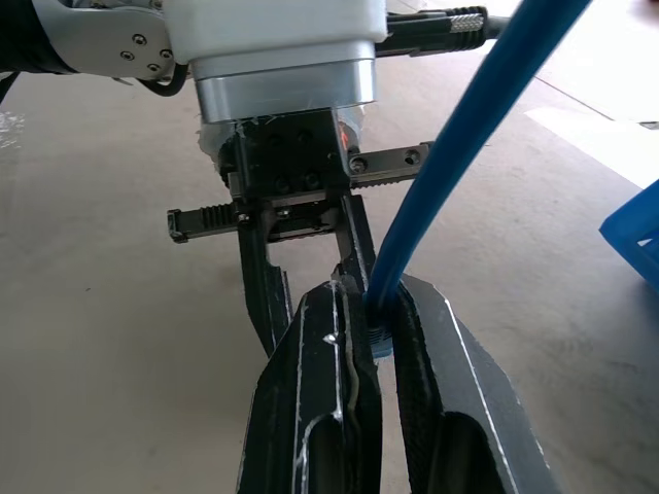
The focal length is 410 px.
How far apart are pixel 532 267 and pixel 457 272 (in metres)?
0.035

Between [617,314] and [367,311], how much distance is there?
5.65 inches

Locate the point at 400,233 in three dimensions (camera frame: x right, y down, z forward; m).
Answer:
(0.013, -0.003, 0.069)

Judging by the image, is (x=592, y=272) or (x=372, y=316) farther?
(x=592, y=272)

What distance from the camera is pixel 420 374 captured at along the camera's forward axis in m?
0.062

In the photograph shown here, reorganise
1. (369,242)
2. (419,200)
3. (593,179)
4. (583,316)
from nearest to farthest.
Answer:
(419,200) < (369,242) < (583,316) < (593,179)

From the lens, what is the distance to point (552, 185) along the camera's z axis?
0.731ft

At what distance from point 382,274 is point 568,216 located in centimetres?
17.5

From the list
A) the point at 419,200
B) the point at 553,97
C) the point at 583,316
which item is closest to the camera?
the point at 419,200

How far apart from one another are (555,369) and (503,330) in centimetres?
2.3

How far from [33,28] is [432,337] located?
20.9 cm

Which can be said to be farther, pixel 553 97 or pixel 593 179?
pixel 553 97

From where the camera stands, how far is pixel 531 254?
7.55 inches

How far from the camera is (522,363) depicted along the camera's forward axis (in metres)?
0.157

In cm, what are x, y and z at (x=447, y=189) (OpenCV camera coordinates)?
(1.9, -0.9, 6.1)

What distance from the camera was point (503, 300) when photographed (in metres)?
0.176

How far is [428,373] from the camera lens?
6.2 cm

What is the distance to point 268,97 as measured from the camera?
99mm

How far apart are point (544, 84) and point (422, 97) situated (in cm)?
9.1

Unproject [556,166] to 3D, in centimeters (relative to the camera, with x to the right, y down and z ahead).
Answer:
(13.5, -4.8, 23.3)

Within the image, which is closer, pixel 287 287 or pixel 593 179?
pixel 287 287

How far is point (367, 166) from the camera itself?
0.469 feet

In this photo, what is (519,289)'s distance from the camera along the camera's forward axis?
0.179 meters
